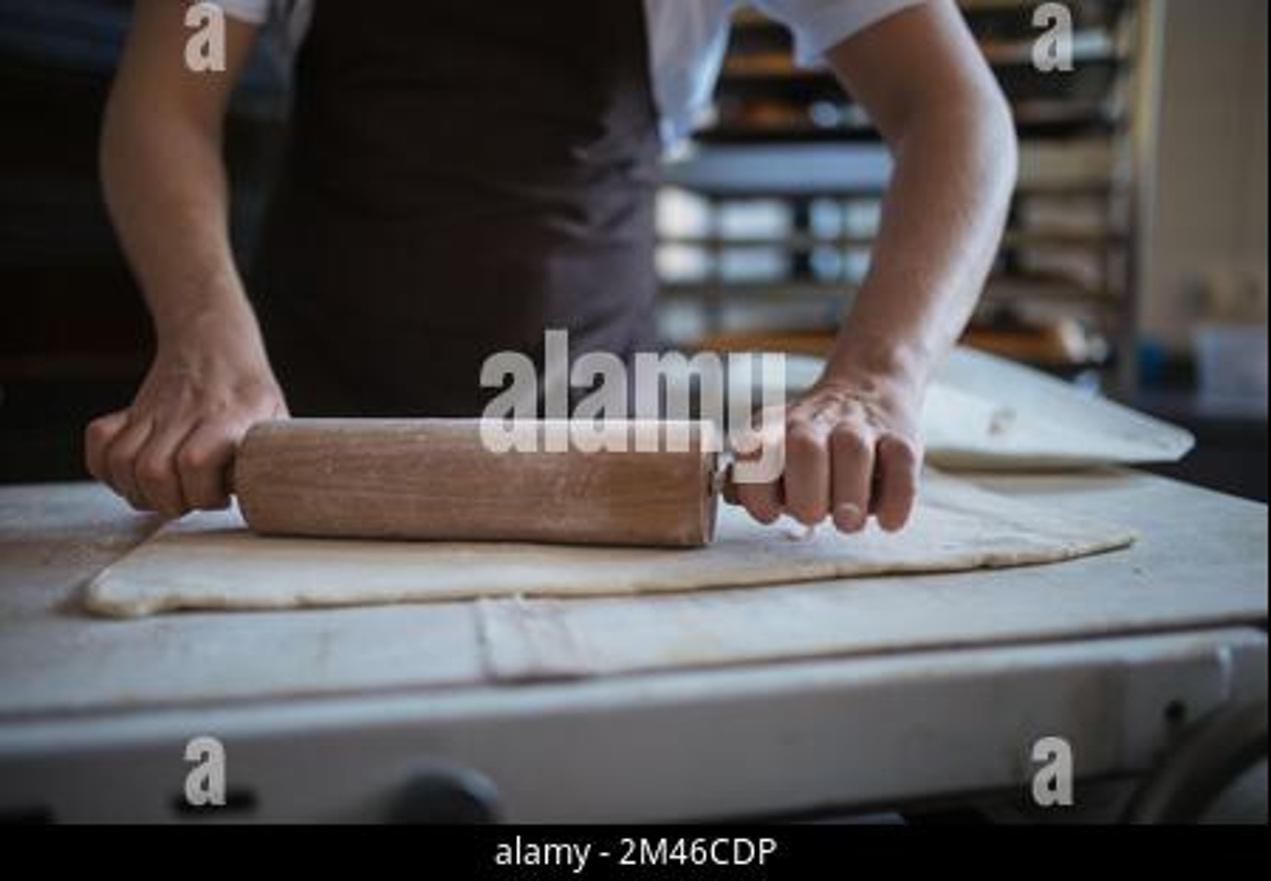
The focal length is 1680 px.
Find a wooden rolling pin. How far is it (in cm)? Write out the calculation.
Pixel: (467, 484)
Endpoints: (235, 472), (710, 495)
Size in the image = √((710 - 235)² + (495 - 472)²) = 476 px
Real size ≈ 26.9 cm
Depth = focal length · real size / size in the image = 1680 · 26.9 / 476 = 94.9 cm
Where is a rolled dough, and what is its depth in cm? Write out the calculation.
Pixel: (538, 568)
Endpoints: (88, 585), (1131, 535)
Size in the image = √((1131 - 88)² + (585 - 535)²) = 1044 px
Real size ≈ 56.5 cm
Depth = focal length · real size / size in the image = 1680 · 56.5 / 1044 = 90.9 cm
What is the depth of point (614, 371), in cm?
133.7
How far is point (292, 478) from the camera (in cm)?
95.4
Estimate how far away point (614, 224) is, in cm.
134.2
